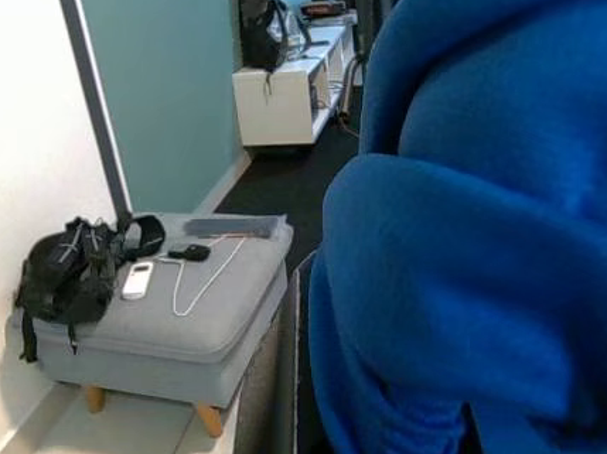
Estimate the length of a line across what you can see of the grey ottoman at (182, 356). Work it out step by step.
Real size ≈ 31.5 cm
Edges: (156, 262), (198, 413)
Apparent size = √((198 - 156)² + (413 - 262)²) = 157 px
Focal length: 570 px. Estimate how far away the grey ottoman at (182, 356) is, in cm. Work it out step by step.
Distance = focal length · real size / apparent size = 570 · 31.5 / 157 = 114.4 cm
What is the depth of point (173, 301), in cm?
109.6
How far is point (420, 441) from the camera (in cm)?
6.1
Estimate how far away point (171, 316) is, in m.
1.067
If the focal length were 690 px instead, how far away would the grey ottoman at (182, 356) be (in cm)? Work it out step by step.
Distance = focal length · real size / apparent size = 690 · 31.5 / 157 = 138.4 cm
